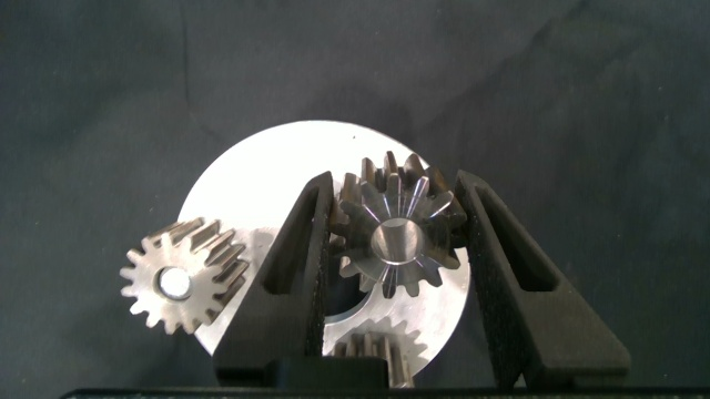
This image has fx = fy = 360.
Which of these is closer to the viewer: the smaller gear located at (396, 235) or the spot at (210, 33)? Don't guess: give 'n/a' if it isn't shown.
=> The smaller gear located at (396, 235).
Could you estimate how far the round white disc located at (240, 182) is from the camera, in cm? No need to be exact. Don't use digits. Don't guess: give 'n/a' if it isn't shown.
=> Sixteen centimetres.
